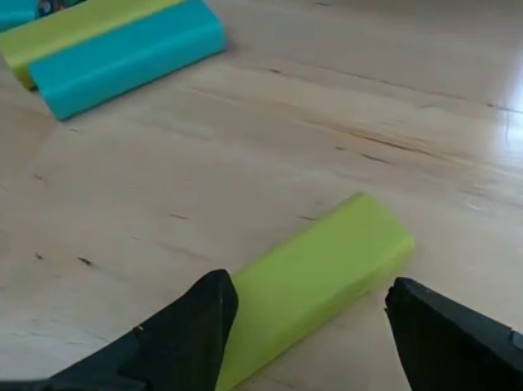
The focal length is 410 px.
[request] can u tell if the lime yellow-green rectangular block located at (80, 23) is left or right of gripper
[reply] left
[request] vertical distance from gripper axis to the lime yellow-green rectangular block located at (80, 23) (tool frame)? (in centimeters)
[reply] up by 7.5cm
[request] please estimate depth for the lime yellow-green rectangular block located at (80, 23)
(in centimeters)
[reply] 15.9cm
